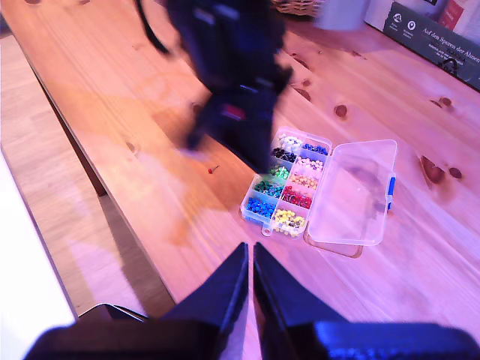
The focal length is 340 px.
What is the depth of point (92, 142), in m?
0.387
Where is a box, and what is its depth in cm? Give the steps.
Location: (352, 196)
Edge pixels: (253, 180), (391, 197)
Span in the image = sqrt((391 - 253)**2 + (197 - 180)**2) = 139 px
True span ~ 13.2 cm
Distance = focal length * true span / span in the image = 340 * 13.2 / 139 = 32.3 cm
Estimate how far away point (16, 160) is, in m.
1.358
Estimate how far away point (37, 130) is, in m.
1.459
